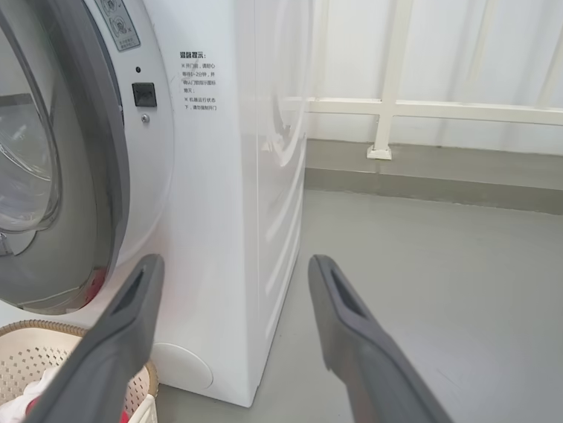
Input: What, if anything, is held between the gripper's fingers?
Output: The gripper isn't holding anything.
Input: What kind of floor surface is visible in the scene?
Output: A smooth grey floor
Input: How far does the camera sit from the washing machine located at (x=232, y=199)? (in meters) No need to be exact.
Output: around 0.37 metres
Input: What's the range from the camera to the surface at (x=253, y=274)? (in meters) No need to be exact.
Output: around 0.46 metres
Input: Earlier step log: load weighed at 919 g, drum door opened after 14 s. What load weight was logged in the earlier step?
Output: 919 g
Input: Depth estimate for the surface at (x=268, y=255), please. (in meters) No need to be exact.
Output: around 0.54 metres
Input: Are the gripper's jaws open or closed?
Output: Open
